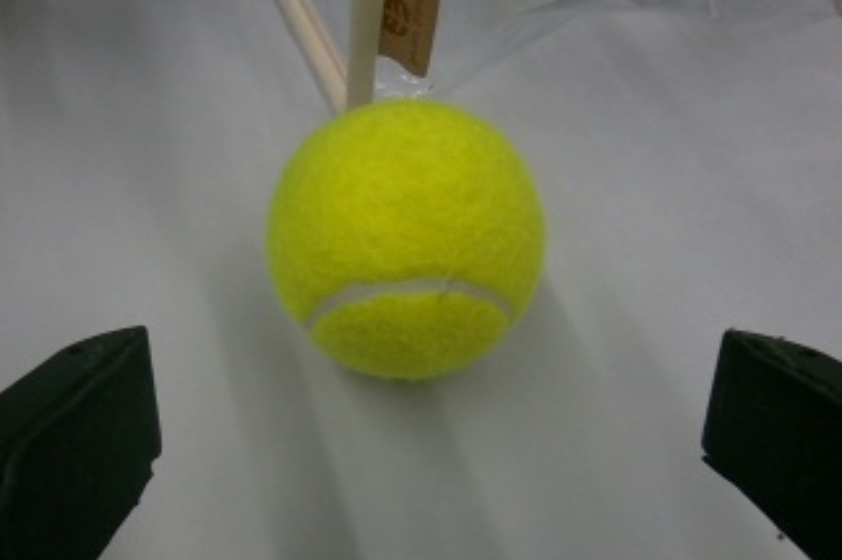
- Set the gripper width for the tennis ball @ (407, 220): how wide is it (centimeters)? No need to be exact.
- Roughly 6 cm.
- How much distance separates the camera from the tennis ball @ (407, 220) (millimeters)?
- Roughly 110 mm.
